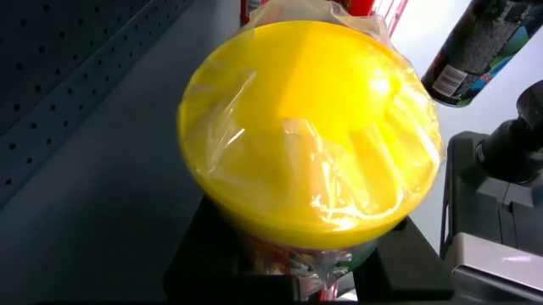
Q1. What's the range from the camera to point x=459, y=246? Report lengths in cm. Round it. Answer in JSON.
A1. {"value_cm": 40}

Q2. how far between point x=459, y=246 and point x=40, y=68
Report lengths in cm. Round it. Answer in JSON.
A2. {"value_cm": 55}

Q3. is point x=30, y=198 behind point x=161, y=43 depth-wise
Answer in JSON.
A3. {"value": false}

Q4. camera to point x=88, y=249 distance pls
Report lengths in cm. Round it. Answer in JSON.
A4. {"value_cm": 24}

